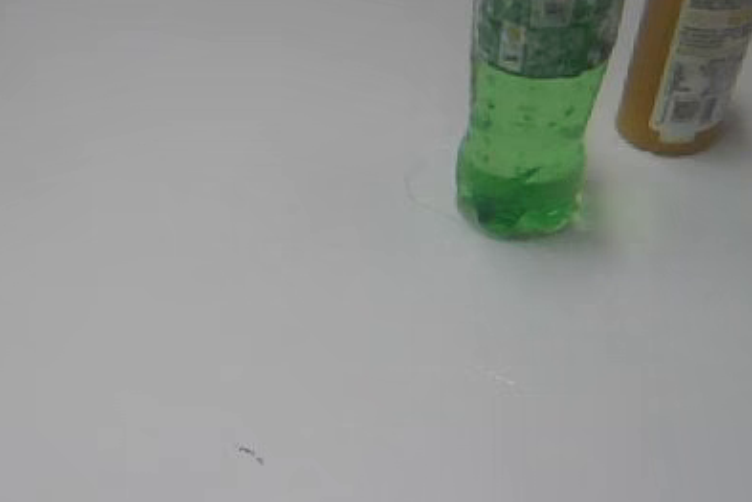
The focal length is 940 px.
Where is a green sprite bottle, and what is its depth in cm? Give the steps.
Location: (532, 100)
Opposite edges: (469, 77), (599, 91)
Size in the image = √((599 - 469)² + (91 - 77)²) = 131 px
Physical size ≈ 5.5 cm
Depth = focal length · physical size / size in the image = 940 · 5.5 / 131 = 39.5 cm
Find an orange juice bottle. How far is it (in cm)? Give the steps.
Location: (699, 41)
Opposite edges: (640, 26), (748, 53)
Size in the image = √((748 - 640)² + (53 - 26)²) = 111 px
Physical size ≈ 5.2 cm
Depth = focal length · physical size / size in the image = 940 · 5.2 / 111 = 44.0 cm
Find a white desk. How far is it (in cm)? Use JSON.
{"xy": [148, 282], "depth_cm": 47.1}
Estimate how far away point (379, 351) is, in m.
0.432
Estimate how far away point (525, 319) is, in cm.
43.8
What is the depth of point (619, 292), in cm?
44.4
